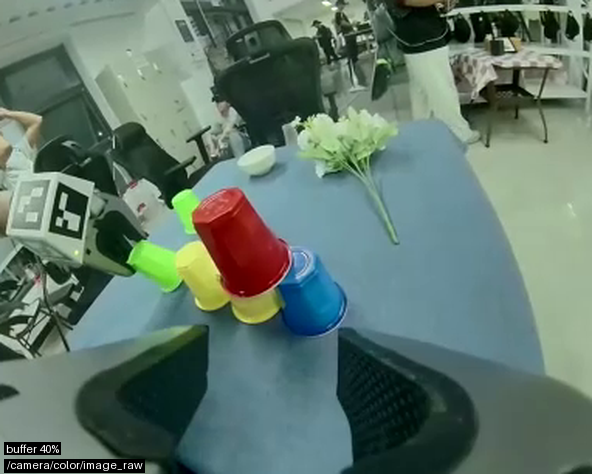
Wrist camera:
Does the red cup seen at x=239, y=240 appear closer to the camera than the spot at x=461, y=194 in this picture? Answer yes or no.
yes

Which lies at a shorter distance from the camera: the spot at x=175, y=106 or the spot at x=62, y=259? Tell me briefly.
Should be the spot at x=62, y=259.

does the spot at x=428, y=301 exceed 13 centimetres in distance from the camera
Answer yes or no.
yes

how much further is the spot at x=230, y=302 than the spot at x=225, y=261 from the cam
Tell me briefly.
Depth difference is 12.4 centimetres.

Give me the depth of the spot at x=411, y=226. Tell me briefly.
30.2 centimetres, roughly.

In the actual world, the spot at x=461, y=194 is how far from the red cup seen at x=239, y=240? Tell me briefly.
About 32.3 centimetres, straight-line.

